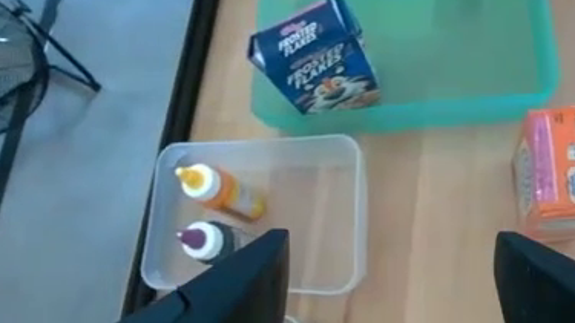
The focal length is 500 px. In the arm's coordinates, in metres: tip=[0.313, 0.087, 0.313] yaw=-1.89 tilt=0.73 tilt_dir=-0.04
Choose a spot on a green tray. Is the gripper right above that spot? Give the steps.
Green tray: at (402, 22)
Spot straight below the gripper: (455, 320)
Offset right in the picture ≈ -0.030 m
Offset up in the picture ≈ 0.285 m
Picture right, in the arm's axes = (cos(yaw), sin(yaw)) = (cos(-1.89), sin(-1.89)) = (-0.314, -0.949)
Picture up, in the arm's axes = (-sin(yaw), cos(yaw)) = (0.949, -0.314)
Move = offset right × picture right + offset up × picture up = -0.030 × (-0.314, -0.949) + 0.285 × (0.949, -0.314) = (0.280, -0.061) m
Target = tip + move = (0.313, 0.087) + (0.280, -0.061) = (0.593, 0.026) m
Length of the move = √(0.280² + (-0.061)²) = 0.287 m
Lined up (within 0.02 m)? 0.287 ≥ 0.02, so no
